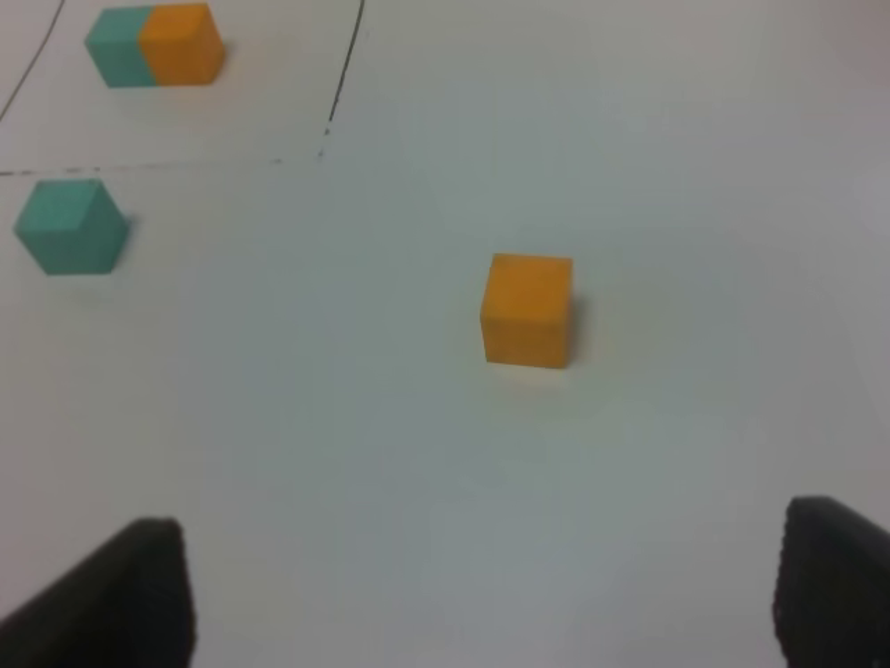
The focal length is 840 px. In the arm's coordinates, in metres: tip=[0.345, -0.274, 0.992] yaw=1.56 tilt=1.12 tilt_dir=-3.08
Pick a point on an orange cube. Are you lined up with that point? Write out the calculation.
Orange cube: pixel (529, 311)
Where the gripper would land, going straight down: below the image
Error right in the image ≈ 0.017 m
Error up in the image ≈ 0.211 m
Image right, in the arm's axes = (cos(yaw), sin(yaw)) = (cos(1.56), sin(1.56)) = (0.011, 1.000)
Image up, in the arm's axes = (-sin(yaw), cos(yaw)) = (-1.000, 0.011)
Move = error right × image right + error up × image up = 0.017 × (0.011, 1.000) + 0.211 × (-1.000, 0.011) = (-0.211, 0.019) m
Target = tip + move = (0.345, -0.274) + (-0.211, 0.019) = (0.134, -0.255) m
Length of the move = √((-0.211)² + 0.019²) = 0.212 m
Lined up (within 0.02 m)? 0.212 ≥ 0.02, so no
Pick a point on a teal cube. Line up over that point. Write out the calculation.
Teal cube: pixel (68, 224)
Where the gripper would land, going straight down: below the image
Error right in the image ≈ -0.230 m
Error up in the image ≈ 0.305 m
Image right, in the arm's axes = (cos(yaw), sin(yaw)) = (cos(1.56), sin(1.56)) = (0.011, 1.000)
Image up, in the arm's axes = (-sin(yaw), cos(yaw)) = (-1.000, 0.011)
Move = error right × image right + error up × image up = -0.230 × (0.011, 1.000) + 0.305 × (-1.000, 0.011) = (-0.308, -0.227) m
Target = tip + move = (0.345, -0.274) + (-0.308, -0.227) = (0.037, -0.501) m
Length of the move = √((-0.308)² + (-0.227)²) = 0.383 m
Lined up before moving (within 0.02 m)? 0.383 ≥ 0.02, so no
